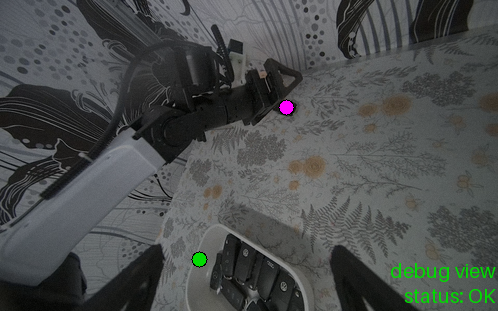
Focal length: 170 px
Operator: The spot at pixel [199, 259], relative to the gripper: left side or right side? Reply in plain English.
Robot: To center on the spot at pixel [199, 259], the arm must translate left.
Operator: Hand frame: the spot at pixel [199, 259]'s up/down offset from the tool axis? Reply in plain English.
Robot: In the gripper's frame, the spot at pixel [199, 259]'s up/down displacement from the approach line is 282 mm down.
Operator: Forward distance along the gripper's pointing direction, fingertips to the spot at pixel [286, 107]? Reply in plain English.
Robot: Depth-wise, along the approach, the spot at pixel [286, 107] lies in front of the fingers by 389 mm.
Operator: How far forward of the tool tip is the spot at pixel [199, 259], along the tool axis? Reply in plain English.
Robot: The gripper's remaining advance to be level with the spot at pixel [199, 259] is 191 mm.
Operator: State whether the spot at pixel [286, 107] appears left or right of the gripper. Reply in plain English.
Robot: Aligning the TCP with the spot at pixel [286, 107] requires a shift to the right.
